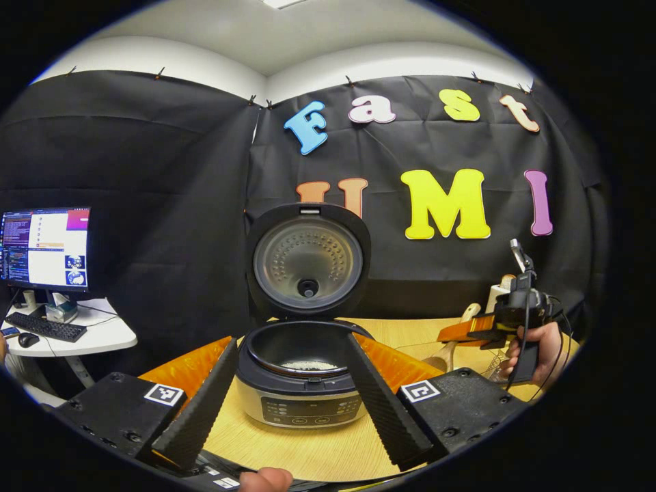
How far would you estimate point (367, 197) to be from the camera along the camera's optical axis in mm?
852

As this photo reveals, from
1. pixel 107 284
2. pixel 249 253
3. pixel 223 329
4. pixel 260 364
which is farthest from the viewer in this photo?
pixel 223 329

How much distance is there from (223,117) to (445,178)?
1138mm

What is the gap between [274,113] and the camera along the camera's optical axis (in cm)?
108.7

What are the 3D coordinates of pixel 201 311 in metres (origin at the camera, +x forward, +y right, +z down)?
(0.820, -0.557, 0.342)

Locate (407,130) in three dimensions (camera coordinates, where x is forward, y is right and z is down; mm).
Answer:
(775, 364, -553)

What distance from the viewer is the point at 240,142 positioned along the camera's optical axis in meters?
1.02

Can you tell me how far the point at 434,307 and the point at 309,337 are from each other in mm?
568

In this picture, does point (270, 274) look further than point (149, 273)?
No

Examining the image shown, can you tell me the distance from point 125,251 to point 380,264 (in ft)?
3.33

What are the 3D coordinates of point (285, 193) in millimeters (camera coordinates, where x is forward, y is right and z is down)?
(1004, -195, -285)

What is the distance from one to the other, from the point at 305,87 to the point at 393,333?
1607 millimetres

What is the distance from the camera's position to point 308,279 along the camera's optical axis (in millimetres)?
403

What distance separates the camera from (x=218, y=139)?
2.946ft

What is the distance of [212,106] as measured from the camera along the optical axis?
83.0cm

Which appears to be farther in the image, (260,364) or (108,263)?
(108,263)

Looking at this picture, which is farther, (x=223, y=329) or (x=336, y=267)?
(x=223, y=329)

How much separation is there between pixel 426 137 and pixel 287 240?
2.595 feet

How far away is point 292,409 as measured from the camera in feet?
0.61

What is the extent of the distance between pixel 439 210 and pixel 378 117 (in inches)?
21.55

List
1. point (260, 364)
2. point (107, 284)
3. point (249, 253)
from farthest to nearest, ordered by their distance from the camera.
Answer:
point (107, 284) > point (249, 253) > point (260, 364)

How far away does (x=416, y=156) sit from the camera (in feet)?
2.50

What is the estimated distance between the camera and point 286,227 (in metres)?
0.36
